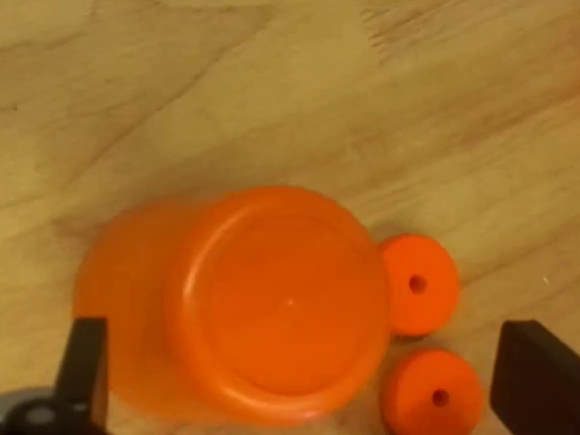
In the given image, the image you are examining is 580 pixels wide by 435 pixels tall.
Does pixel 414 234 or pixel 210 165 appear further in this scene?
pixel 414 234

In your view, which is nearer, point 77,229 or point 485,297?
point 77,229

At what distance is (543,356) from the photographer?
149 mm

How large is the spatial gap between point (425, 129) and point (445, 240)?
43mm

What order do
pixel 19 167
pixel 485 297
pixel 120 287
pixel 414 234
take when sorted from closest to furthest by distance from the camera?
pixel 120 287 → pixel 19 167 → pixel 414 234 → pixel 485 297

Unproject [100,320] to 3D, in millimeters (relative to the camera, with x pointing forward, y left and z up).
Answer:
(146, 39, -21)

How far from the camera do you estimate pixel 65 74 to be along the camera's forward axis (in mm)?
236

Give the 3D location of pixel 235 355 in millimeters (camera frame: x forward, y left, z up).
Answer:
(163, 12, -31)

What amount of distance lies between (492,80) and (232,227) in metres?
0.177

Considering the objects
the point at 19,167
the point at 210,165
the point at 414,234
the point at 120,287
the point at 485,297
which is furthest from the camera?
the point at 485,297

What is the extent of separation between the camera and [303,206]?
17.5cm

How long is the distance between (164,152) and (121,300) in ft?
0.242

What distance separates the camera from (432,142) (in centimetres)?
29.4

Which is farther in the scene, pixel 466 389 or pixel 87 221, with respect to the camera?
pixel 466 389

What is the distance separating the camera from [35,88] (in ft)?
0.758

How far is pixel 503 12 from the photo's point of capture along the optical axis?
1.033ft

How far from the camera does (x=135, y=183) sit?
24.2 centimetres

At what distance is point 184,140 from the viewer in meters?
0.251

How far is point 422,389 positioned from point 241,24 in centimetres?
14.5

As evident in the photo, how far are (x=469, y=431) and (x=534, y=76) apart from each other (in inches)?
5.68

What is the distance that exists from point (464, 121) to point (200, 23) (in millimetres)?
111

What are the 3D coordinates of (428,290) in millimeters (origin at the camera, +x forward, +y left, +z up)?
(273, -48, -26)

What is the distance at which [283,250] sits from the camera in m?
0.171
